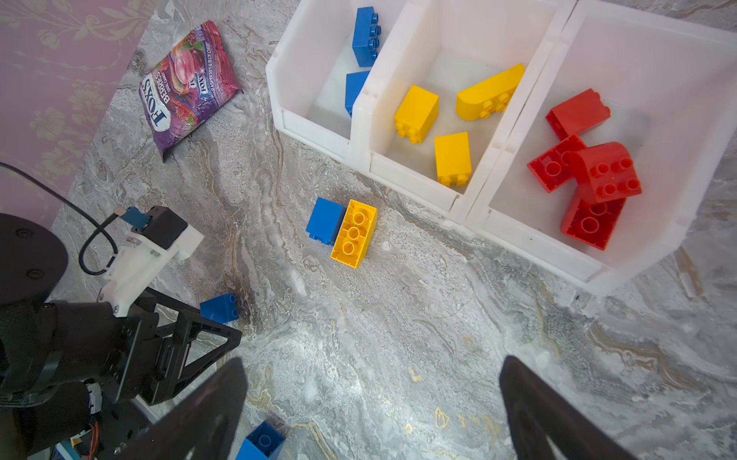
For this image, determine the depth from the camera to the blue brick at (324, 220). ~0.279 m
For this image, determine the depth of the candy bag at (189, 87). ~0.357 m
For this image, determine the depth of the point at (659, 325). ~0.223 m
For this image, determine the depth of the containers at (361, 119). ~0.239 m
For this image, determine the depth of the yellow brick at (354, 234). ~0.284 m
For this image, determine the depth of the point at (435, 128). ~0.292 m
